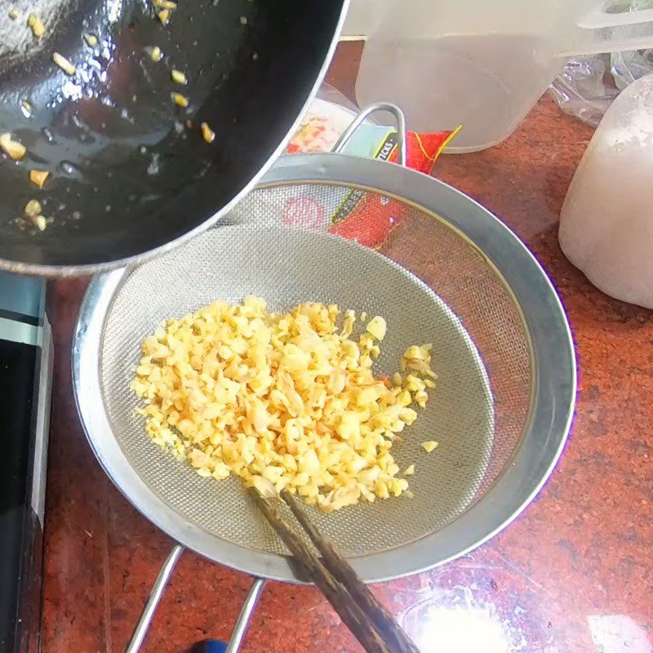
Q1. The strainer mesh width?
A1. roughly 16.3 cm

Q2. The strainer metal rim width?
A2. roughly 16.7 cm

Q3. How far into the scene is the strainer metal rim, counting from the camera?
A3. roughly 32.8 cm

